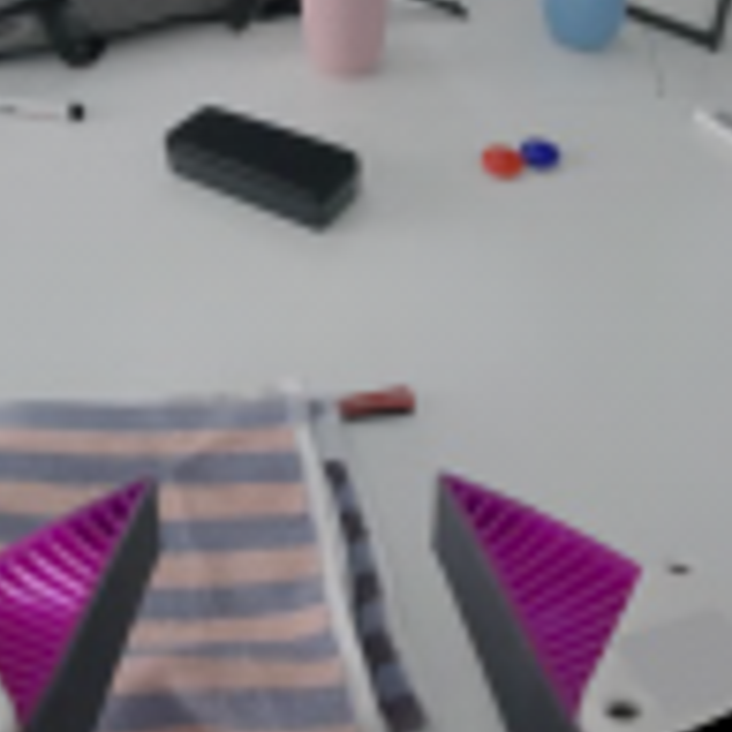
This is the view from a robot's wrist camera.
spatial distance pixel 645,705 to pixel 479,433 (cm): 24.6
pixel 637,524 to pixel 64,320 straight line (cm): 32.3
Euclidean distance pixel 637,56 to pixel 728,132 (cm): 17.2
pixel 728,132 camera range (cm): 48.7
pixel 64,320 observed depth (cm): 35.0
